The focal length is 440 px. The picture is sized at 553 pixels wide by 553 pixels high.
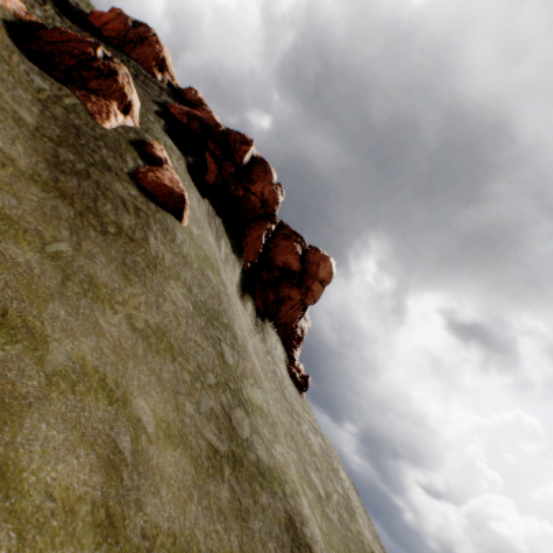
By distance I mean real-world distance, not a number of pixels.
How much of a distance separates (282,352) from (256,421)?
19.4 m

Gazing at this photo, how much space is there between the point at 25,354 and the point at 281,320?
101 feet

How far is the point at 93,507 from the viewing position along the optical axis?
323 inches

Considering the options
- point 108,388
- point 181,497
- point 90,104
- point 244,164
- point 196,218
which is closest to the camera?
point 108,388

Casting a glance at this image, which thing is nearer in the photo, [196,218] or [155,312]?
[155,312]

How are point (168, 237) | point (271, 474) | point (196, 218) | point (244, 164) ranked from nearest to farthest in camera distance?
point (271, 474), point (168, 237), point (196, 218), point (244, 164)

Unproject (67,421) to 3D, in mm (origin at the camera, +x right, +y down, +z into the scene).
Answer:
(-4446, 3074, 8625)

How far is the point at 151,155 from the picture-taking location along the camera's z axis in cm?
2092

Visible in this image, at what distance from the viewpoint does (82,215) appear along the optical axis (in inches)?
547

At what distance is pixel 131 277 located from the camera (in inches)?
569

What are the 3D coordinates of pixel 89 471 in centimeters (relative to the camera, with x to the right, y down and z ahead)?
(-398, 414, 857)

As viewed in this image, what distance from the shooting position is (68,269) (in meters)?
11.6

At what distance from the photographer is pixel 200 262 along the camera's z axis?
20.3 metres

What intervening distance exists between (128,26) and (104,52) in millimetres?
12479

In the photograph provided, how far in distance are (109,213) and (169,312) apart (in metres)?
4.13

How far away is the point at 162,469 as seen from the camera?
11185 mm

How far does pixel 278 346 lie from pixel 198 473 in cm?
2413

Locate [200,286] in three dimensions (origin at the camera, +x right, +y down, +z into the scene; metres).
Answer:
(-3.47, 0.51, 19.32)

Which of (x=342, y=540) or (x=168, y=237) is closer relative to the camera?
(x=168, y=237)

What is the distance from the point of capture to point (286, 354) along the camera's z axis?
126 ft

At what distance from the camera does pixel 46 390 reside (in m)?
8.51

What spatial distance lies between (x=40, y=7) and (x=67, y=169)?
56.0 ft

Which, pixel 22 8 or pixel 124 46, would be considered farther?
pixel 124 46
